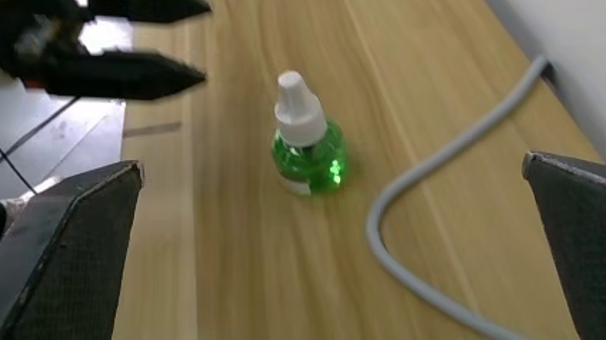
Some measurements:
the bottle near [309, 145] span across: 1.6 inches
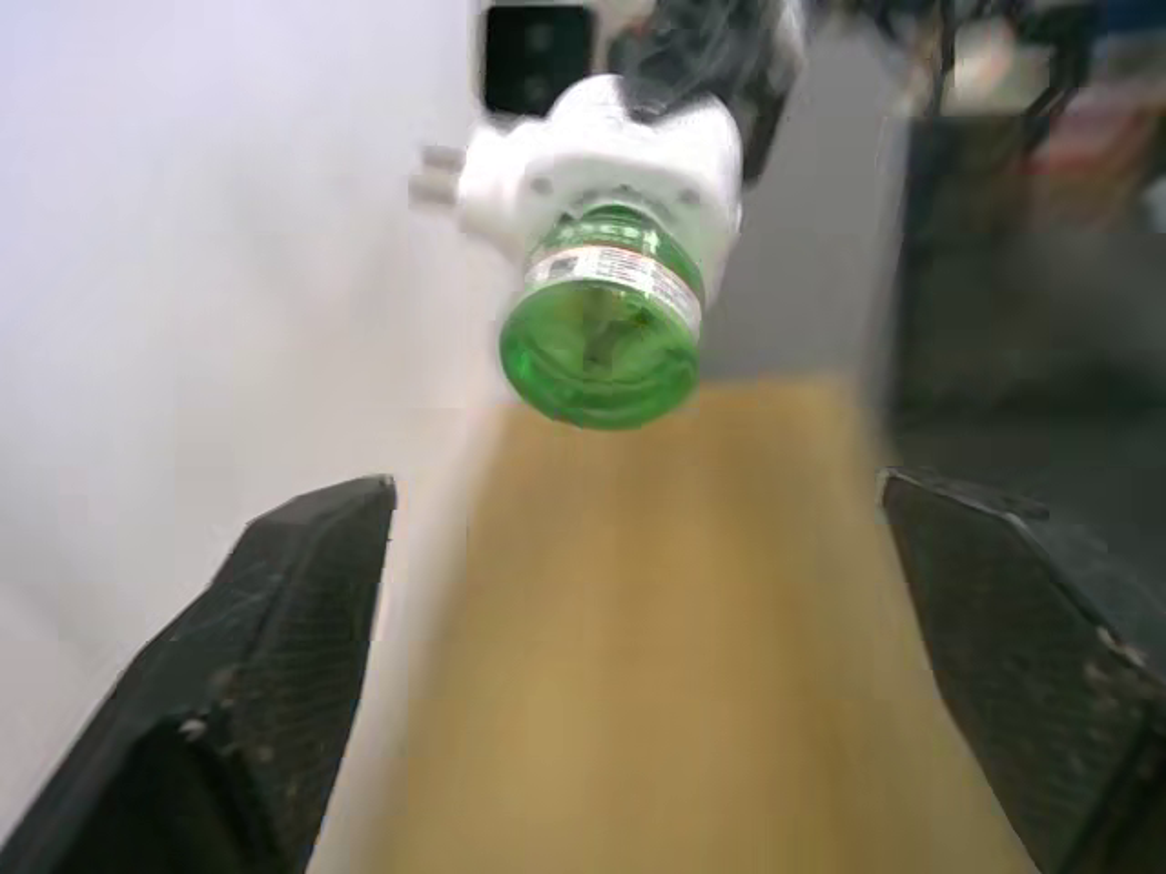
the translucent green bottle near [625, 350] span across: 1.4 inches
